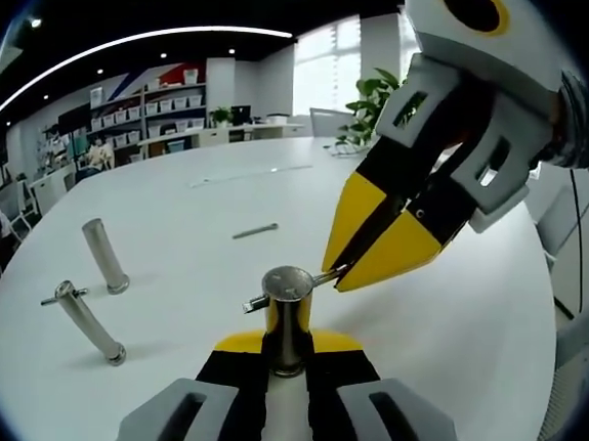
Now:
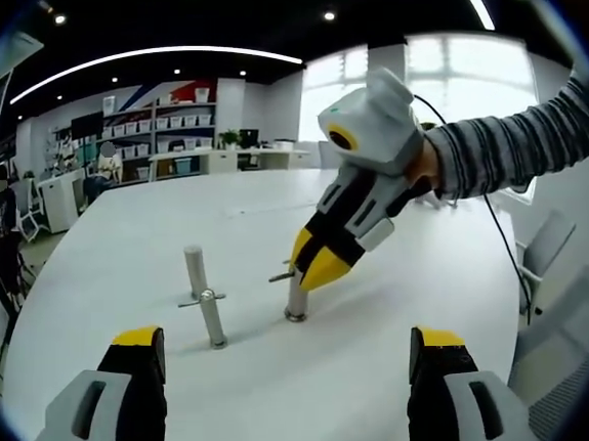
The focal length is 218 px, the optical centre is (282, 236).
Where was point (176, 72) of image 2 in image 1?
[163, 56]
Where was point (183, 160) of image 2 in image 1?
[176, 142]
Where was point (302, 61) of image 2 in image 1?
[293, 35]
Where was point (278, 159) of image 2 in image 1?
[271, 133]
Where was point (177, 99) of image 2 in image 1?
[166, 83]
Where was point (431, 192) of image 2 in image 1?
hidden
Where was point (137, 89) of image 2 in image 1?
[124, 77]
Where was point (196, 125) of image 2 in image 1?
[186, 107]
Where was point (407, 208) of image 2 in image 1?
hidden
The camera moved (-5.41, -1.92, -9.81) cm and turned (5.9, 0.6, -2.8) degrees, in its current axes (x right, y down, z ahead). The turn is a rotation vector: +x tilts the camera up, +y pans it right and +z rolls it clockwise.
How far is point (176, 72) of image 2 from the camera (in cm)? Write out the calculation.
In image 1: (163, 56)
Lens distortion: too large to triangulate
Estimated depth ≈ 355.9 cm
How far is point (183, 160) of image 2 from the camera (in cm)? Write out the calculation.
In image 1: (176, 142)
Lens distortion: too large to triangulate
Estimated depth ≈ 391.1 cm
